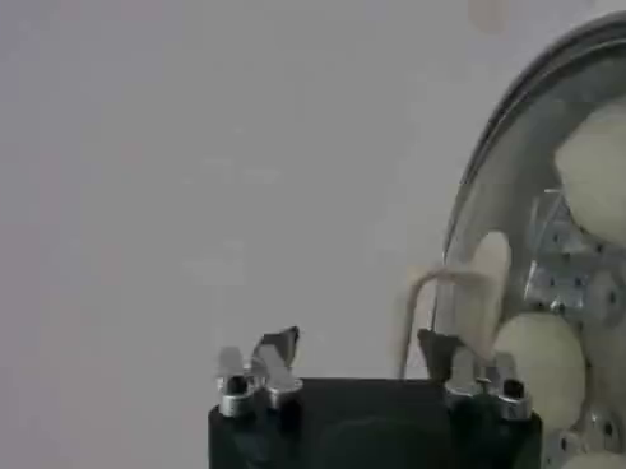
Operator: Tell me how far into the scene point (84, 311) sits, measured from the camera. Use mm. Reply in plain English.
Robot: The camera depth at point (84, 311) is 539 millimetres.
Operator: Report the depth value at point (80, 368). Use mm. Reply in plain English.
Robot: Point (80, 368) is at a depth of 537 millimetres.
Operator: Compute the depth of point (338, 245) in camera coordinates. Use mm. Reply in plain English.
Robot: The camera depth at point (338, 245) is 537 millimetres.
